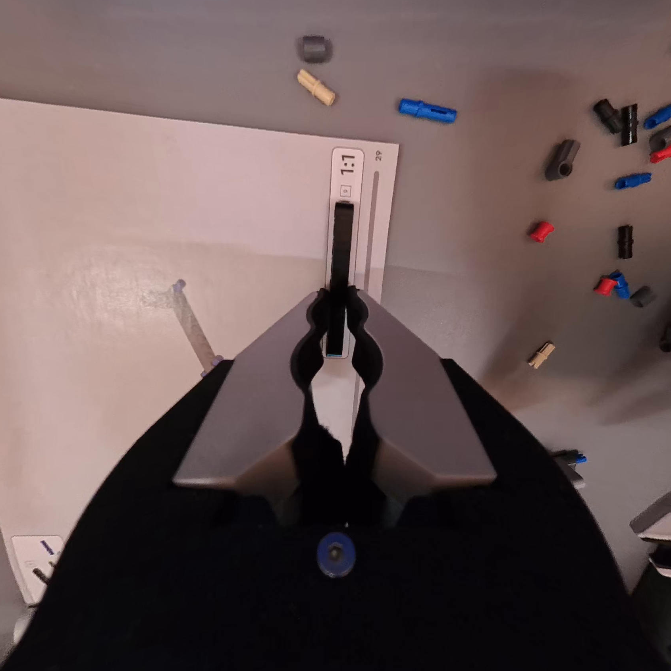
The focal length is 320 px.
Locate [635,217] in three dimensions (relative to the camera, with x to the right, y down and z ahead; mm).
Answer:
(151, -59, 158)

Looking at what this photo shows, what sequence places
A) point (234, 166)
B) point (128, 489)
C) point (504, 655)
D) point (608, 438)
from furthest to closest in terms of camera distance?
point (608, 438), point (234, 166), point (128, 489), point (504, 655)

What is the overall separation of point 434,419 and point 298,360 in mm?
42

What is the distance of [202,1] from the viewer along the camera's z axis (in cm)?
11.7

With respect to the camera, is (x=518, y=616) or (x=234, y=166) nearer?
(x=518, y=616)

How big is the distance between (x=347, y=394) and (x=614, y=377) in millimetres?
160

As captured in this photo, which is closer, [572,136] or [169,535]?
[169,535]

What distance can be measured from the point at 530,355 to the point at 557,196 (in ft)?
0.272

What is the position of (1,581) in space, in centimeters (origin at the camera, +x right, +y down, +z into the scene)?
(-19.4, 14.3, 19.1)

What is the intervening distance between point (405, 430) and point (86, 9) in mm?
179

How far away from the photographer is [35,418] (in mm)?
159

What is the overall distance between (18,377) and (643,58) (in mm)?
315

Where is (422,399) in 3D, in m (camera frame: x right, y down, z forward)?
(0.022, 0.016, 0.082)

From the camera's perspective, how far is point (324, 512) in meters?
0.149

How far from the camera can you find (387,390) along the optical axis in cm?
8.5

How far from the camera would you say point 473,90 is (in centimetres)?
13.4

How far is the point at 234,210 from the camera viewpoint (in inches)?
5.44

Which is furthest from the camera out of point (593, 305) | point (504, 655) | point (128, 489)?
point (593, 305)

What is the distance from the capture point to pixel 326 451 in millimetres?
175

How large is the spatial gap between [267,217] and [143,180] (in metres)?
0.051

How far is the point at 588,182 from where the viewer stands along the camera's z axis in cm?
15.0

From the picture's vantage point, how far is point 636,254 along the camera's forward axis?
164mm
